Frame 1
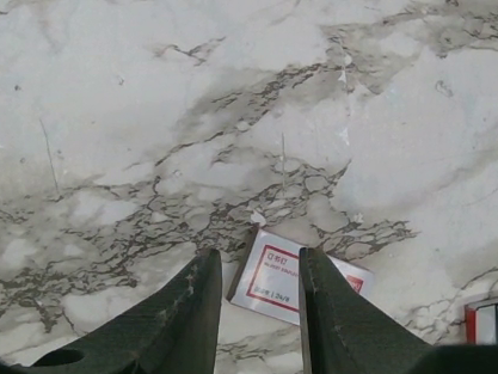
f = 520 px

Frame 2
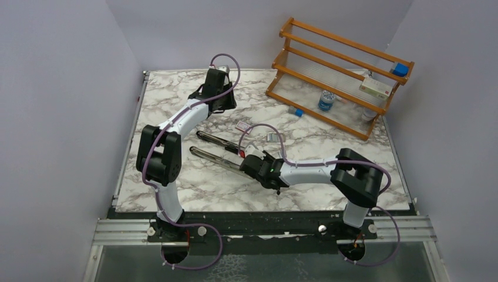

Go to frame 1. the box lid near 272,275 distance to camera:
0.26 metres
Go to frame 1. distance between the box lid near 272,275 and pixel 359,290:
0.05 metres
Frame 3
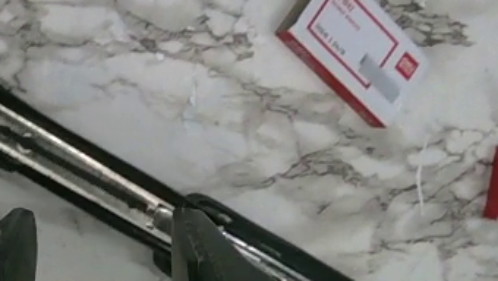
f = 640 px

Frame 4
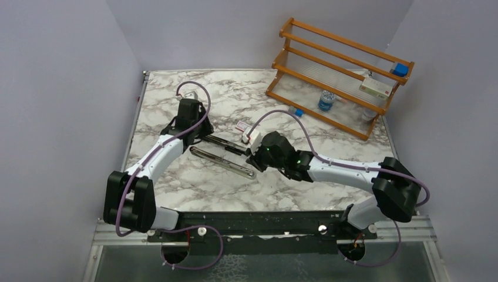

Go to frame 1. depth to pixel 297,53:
0.26 metres
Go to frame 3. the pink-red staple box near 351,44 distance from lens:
0.29 metres
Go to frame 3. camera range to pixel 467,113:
0.34 metres
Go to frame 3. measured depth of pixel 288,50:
0.29 metres
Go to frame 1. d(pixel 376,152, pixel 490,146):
0.07 metres
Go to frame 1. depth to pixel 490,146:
0.29 metres
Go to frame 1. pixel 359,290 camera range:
0.27 metres
